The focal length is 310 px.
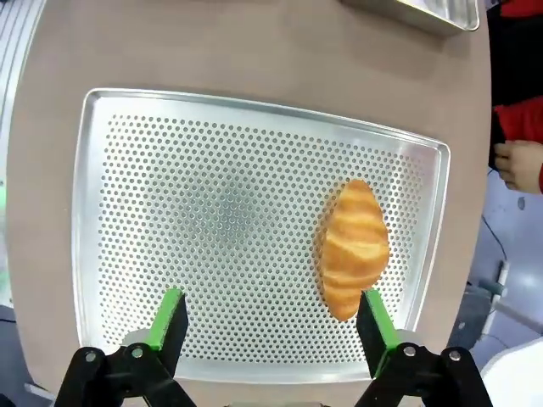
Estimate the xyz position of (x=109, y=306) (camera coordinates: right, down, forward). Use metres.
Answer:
(-0.182, 0.108, 0.297)

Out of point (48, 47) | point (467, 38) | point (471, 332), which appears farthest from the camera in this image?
point (471, 332)

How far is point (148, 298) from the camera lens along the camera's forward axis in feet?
0.99

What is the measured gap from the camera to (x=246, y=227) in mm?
306

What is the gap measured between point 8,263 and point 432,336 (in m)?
0.56

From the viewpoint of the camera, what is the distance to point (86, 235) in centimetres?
28.5

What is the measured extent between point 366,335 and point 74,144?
317 millimetres

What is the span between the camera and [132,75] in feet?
0.89

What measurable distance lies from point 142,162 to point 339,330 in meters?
0.28

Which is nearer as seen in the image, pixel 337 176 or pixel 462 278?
pixel 337 176

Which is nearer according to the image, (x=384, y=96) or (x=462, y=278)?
(x=384, y=96)

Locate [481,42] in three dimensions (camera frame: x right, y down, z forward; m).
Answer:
(0.297, -0.237, 0.317)

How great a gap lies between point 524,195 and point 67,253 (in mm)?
2089

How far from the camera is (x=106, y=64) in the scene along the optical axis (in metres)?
0.27

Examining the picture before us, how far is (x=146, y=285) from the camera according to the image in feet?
0.98

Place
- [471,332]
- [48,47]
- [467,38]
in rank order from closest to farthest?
[48,47]
[467,38]
[471,332]

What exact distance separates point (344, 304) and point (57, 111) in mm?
369

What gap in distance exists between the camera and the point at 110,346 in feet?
0.99

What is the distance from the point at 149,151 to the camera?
28.4cm

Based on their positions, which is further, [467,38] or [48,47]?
[467,38]

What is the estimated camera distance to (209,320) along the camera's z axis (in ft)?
1.03

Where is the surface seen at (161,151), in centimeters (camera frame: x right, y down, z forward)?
(-10.9, -5.7, 28.6)

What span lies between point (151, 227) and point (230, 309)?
0.12m
